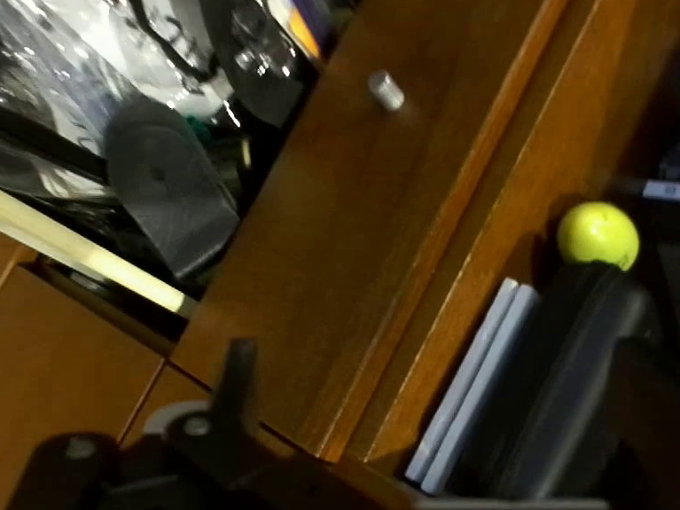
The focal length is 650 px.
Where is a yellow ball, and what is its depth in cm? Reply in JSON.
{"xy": [598, 237], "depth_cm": 32.0}
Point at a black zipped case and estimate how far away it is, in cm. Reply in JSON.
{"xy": [566, 382], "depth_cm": 27.7}
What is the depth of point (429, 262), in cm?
29.6
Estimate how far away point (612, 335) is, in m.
0.279
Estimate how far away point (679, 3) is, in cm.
37.1
